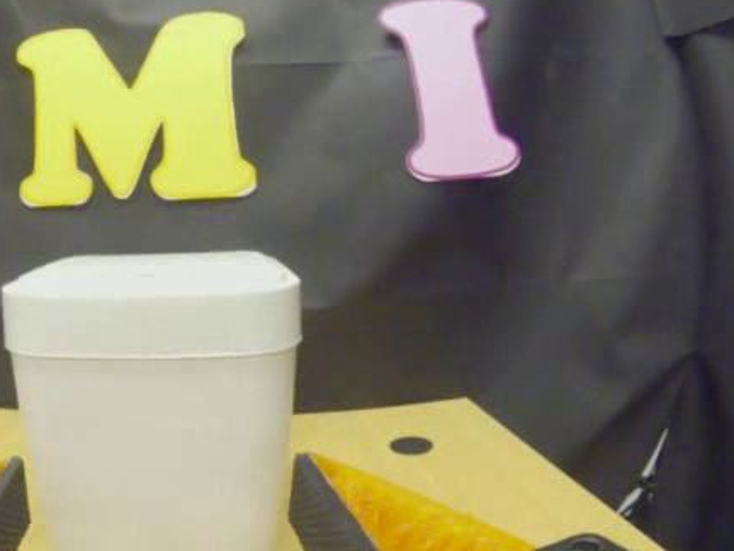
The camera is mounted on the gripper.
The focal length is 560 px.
depth of the spot at <146, 454>	31.7 cm
distance the spot at <233, 507> to the spot at <146, 454>	7.8 cm
camera proximity the spot at <537, 380> vs the spot at <233, 507>	The spot at <233, 507>
the shut-lidded bin at <152, 415> observed depth	31.3 cm
the spot at <16, 249> vs the spot at <148, 337> depth delta	35.1 cm
est. distance the shut-lidded bin at <152, 415> to the spot at <148, 337>	6.0 cm
Euclidean the spot at <199, 126>–the spot at <16, 249>	33.5 cm
